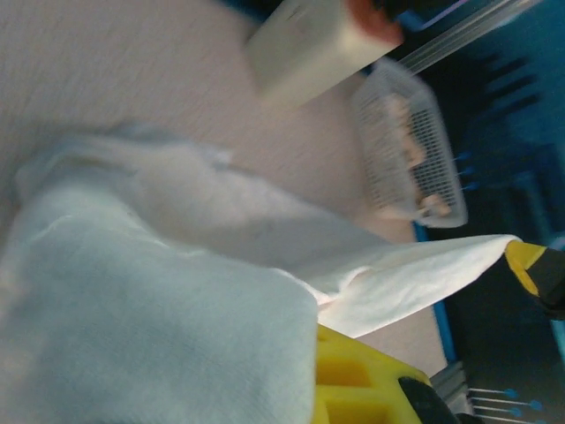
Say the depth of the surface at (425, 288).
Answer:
36.9 centimeters.
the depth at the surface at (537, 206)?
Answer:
68.8 centimeters.
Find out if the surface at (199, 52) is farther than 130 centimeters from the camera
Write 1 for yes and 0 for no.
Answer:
0
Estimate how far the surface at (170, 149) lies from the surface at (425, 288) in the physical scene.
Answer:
34.3 centimeters.
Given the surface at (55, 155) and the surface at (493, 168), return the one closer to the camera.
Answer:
The surface at (55, 155).
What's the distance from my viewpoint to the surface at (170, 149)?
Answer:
43.6 centimeters.
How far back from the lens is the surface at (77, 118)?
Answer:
37.1 centimeters.
